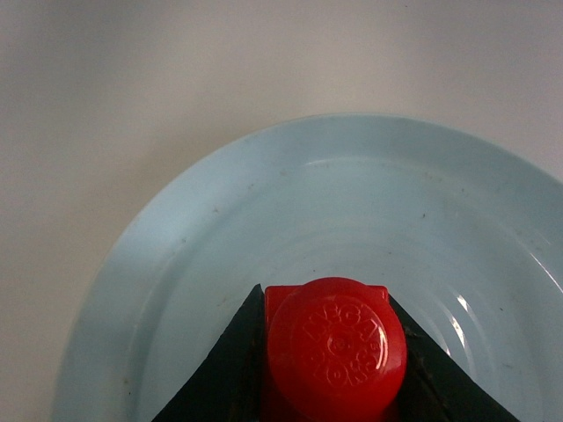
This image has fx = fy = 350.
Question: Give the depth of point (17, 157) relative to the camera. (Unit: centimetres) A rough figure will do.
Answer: The depth is 17 cm.

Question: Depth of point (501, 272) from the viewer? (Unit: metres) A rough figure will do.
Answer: That's 0.12 m.

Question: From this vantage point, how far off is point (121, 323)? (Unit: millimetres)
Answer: Depth: 121 mm.

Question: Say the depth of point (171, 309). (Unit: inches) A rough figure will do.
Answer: Roughly 5 in from the viewpoint.

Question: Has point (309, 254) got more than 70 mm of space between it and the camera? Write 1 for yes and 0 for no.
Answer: 1

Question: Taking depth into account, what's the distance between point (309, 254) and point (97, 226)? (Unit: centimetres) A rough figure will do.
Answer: Roughly 9 cm.

